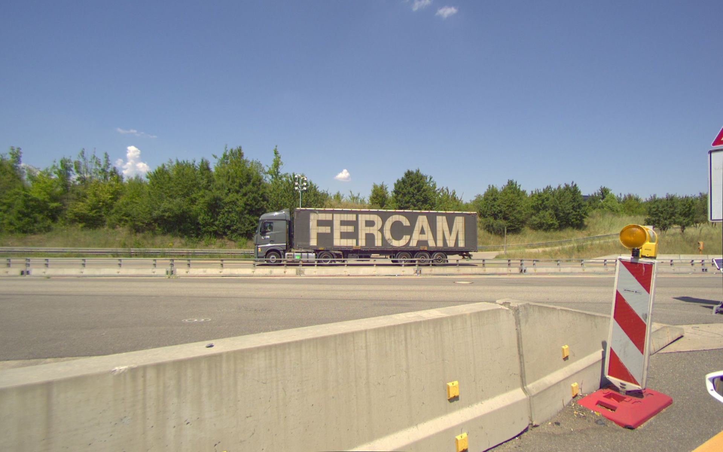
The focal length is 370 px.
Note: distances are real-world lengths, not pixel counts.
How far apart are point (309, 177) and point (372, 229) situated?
17.6m

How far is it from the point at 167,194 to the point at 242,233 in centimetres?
891

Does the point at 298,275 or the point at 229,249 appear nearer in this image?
the point at 298,275

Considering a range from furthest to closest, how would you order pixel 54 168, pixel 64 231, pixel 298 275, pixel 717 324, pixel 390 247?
1. pixel 54 168
2. pixel 64 231
3. pixel 390 247
4. pixel 298 275
5. pixel 717 324

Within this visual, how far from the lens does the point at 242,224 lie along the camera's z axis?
128 ft

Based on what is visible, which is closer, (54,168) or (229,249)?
(229,249)

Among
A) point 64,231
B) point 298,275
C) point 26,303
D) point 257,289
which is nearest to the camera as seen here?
point 26,303

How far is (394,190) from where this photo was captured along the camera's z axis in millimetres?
52915

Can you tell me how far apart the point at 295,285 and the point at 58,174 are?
136ft

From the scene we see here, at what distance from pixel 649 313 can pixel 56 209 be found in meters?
48.9

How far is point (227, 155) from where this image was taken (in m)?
42.3

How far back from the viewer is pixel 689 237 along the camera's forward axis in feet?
152

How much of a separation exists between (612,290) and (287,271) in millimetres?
16095

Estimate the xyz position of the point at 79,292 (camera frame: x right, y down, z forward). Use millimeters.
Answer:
(-7399, 1594, 9618)

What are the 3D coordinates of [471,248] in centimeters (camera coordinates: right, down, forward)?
(832, 142, 2870)

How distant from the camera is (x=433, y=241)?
27654mm

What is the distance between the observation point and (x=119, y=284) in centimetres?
1175

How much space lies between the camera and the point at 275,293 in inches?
395

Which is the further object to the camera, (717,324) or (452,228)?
(452,228)

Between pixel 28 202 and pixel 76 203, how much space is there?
156 inches

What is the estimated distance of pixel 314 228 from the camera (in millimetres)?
26406

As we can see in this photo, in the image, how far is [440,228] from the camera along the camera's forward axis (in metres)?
27.8

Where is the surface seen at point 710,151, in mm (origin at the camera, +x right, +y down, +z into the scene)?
(7957, -1709, 8535)
